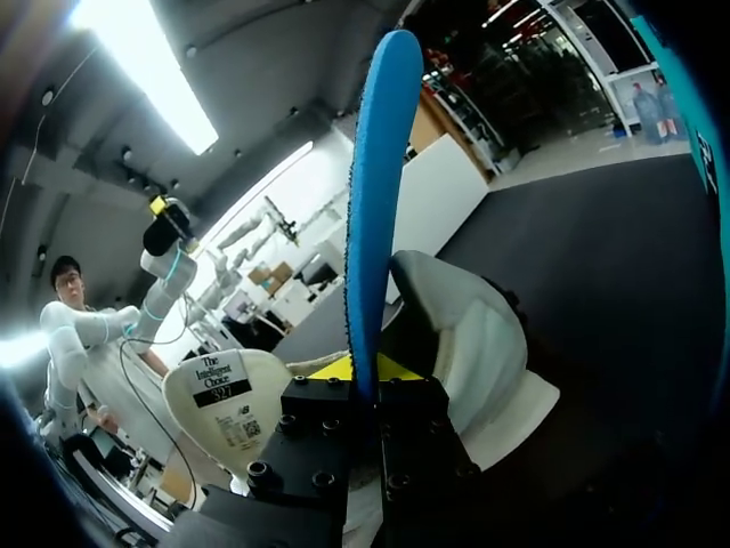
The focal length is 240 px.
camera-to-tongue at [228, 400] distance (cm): 11
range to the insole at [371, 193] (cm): 8
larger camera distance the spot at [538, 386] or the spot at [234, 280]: spot at [234, 280]
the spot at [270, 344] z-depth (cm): 392
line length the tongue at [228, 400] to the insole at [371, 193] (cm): 13
